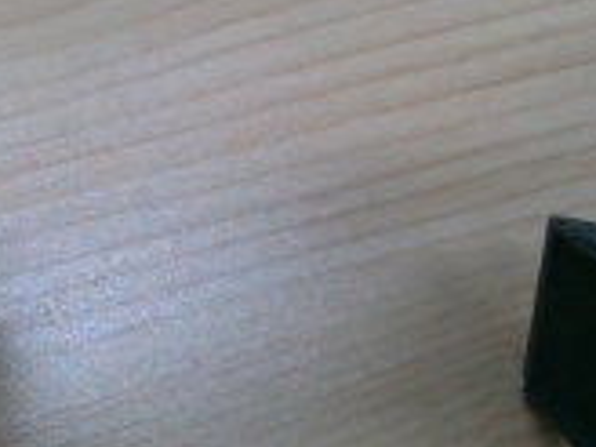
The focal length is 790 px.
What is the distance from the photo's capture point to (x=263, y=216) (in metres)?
0.116

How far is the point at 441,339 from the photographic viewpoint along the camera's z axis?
0.365 ft

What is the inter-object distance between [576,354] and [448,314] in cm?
2.7

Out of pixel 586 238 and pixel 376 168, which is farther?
pixel 376 168

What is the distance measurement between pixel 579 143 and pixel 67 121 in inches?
3.14

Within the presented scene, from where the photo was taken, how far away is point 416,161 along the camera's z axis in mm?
125

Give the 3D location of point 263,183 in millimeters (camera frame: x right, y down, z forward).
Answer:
(-6, -6, 119)

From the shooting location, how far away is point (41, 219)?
11.1cm

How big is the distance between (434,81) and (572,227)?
50mm

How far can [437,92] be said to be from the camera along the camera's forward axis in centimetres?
13.2

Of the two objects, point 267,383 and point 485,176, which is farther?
point 485,176

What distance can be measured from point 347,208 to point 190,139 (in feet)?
0.085

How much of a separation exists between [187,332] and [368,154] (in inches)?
1.59

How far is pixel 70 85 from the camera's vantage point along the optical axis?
12.3cm

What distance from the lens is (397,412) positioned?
0.105 metres

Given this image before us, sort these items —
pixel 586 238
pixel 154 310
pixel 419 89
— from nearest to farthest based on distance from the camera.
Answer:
pixel 586 238 → pixel 154 310 → pixel 419 89

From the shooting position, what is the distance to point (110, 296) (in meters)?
0.107

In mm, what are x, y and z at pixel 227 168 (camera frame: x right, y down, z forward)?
(-11, -8, 119)

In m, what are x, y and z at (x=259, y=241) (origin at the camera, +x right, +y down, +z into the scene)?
(-0.006, 0.003, 0.114)

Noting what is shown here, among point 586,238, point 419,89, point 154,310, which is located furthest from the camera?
point 419,89

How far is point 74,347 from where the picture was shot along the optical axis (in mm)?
103

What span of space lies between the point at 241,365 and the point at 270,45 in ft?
0.182
